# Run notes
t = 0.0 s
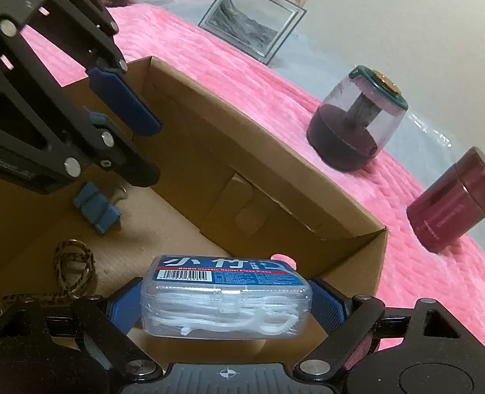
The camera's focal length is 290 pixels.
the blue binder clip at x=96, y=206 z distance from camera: 9.0 in
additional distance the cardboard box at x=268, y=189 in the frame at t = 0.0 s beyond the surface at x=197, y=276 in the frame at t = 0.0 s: 3.3 in
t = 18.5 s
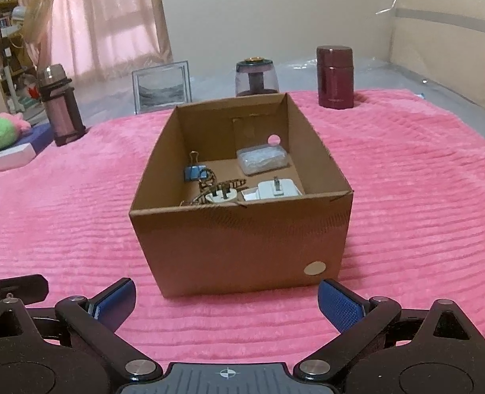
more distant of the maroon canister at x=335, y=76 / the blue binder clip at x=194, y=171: The maroon canister
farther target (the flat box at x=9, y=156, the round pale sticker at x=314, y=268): The flat box
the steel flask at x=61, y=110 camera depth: 33.4 in
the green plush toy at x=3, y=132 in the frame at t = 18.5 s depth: 31.7 in
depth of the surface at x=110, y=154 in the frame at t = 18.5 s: 28.6 in
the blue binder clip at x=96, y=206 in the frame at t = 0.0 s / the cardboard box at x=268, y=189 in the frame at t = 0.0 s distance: 5.6 in
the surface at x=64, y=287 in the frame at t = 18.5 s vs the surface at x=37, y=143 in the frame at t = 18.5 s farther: The surface at x=37, y=143 in the frame at t = 18.5 s
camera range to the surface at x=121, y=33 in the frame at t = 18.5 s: 77.2 in
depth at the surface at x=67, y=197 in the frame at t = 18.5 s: 23.0 in
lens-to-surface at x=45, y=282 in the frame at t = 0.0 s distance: 7.3 in
